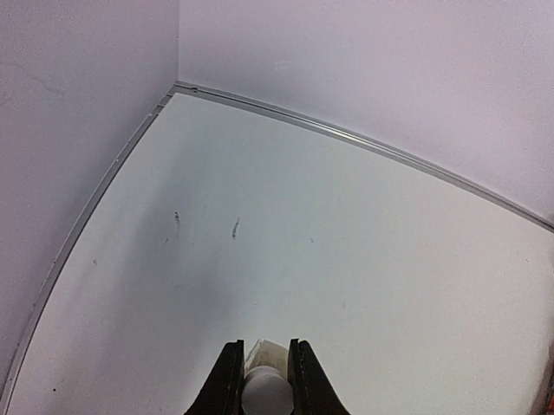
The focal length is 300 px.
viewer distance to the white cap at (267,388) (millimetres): 65
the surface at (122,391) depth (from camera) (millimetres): 194
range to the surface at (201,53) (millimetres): 400
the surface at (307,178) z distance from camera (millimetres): 365
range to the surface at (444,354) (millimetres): 268
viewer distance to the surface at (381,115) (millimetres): 424
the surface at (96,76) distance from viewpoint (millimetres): 237
